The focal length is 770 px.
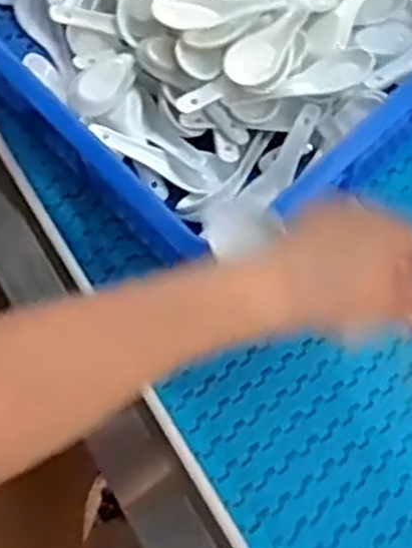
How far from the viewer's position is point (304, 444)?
584 mm

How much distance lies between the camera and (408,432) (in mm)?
580

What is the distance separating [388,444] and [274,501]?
3.57 inches

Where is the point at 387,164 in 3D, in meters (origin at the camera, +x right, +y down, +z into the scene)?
(0.156, -0.093, 0.647)

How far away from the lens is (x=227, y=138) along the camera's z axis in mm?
625

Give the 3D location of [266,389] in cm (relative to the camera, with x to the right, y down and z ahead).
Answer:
(4.6, 8.3, 59.7)

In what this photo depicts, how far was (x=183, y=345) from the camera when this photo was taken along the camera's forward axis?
42.6 centimetres

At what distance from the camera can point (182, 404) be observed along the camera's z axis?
23.47 inches

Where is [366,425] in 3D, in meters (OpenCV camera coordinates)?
(0.119, 0.109, 0.585)

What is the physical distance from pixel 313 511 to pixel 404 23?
409 mm

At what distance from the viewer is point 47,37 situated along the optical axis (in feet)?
2.31

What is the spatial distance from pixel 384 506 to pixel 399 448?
0.04 m

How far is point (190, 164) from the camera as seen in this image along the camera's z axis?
2.073 ft

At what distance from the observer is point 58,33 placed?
27.49 inches

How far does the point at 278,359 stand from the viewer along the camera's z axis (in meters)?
0.60
